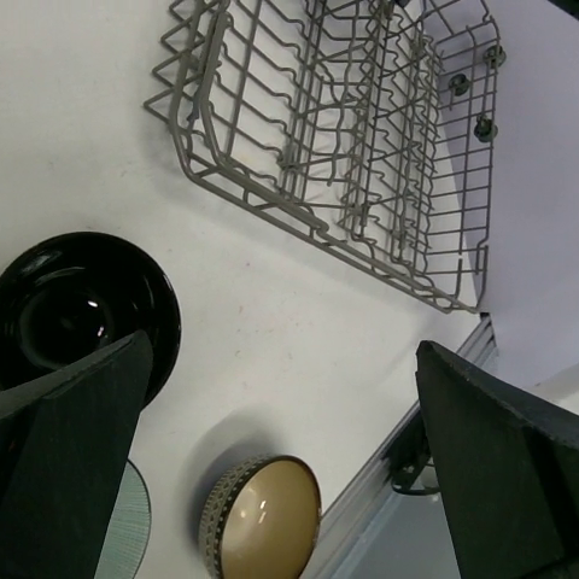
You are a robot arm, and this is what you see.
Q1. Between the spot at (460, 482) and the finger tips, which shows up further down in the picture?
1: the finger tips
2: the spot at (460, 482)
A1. 2

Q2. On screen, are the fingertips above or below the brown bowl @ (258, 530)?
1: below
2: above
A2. 2

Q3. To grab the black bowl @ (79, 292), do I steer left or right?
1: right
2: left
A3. 2

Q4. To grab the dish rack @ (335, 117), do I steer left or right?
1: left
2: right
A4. 2

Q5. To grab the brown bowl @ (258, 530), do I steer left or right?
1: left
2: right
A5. 1

